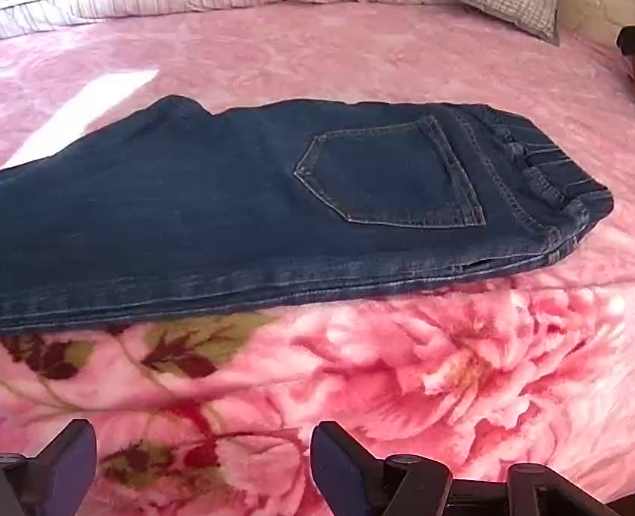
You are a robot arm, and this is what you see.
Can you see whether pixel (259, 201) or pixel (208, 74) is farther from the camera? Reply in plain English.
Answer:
As for pixel (259, 201) and pixel (208, 74), the farther away is pixel (208, 74).
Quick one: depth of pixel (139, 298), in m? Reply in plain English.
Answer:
In this image, the depth of pixel (139, 298) is roughly 0.319 m.
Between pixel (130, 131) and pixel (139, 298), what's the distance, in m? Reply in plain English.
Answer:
distance from pixel (130, 131) to pixel (139, 298) is roughly 0.188 m
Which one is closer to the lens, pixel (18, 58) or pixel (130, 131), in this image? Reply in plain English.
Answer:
Between pixel (130, 131) and pixel (18, 58), the nearer to the camera turns out to be pixel (130, 131).
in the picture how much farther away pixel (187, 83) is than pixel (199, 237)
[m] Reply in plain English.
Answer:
Relative to the camera, pixel (187, 83) is deeper than pixel (199, 237) by 0.304 m.
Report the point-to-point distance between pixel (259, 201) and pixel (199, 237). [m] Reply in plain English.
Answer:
The Euclidean distance from pixel (259, 201) to pixel (199, 237) measures 0.059 m.
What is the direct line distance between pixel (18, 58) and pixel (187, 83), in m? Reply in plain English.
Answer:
As the crow flies, pixel (18, 58) to pixel (187, 83) is 0.300 m.
